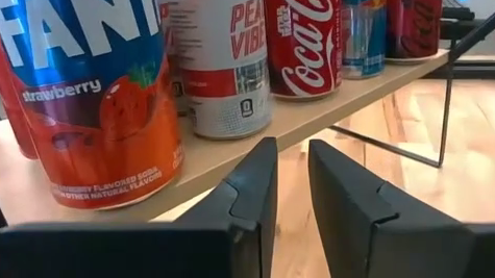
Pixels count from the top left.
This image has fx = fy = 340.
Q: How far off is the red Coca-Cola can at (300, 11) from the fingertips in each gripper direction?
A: Right: 0.6 inches, up: 1.1 inches and forward: 5.5 inches.
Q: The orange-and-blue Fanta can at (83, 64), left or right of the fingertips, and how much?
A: Left: 3.1 inches.
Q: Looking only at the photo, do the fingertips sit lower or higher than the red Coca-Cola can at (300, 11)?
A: Lower.
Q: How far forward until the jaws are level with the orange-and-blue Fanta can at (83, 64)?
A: 1.1 inches.
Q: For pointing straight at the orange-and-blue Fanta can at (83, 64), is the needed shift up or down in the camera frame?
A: Up.
